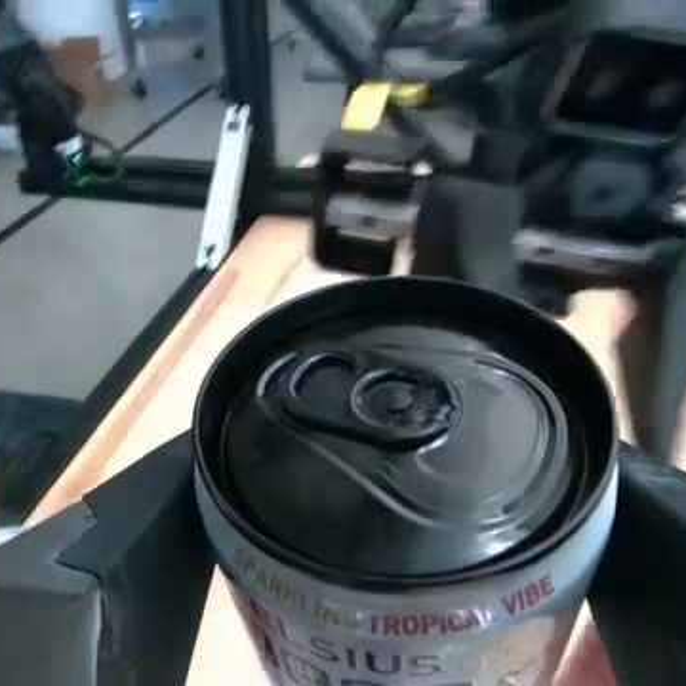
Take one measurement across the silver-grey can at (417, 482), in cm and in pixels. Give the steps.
True size ~ 5.1 cm
Opposite edges: (195, 482), (616, 482)
Size in the image = 616 - 195 = 421 px
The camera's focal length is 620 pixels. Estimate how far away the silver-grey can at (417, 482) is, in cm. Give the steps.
Depth = focal length * true size / size in the image = 620 * 5.1 / 421 = 7.5 cm
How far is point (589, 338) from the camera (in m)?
0.467
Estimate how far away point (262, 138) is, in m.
0.594
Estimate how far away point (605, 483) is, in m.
0.071
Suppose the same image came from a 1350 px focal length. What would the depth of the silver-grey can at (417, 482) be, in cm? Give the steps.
Depth = focal length * true size / size in the image = 1350 * 5.1 / 421 = 16.4 cm
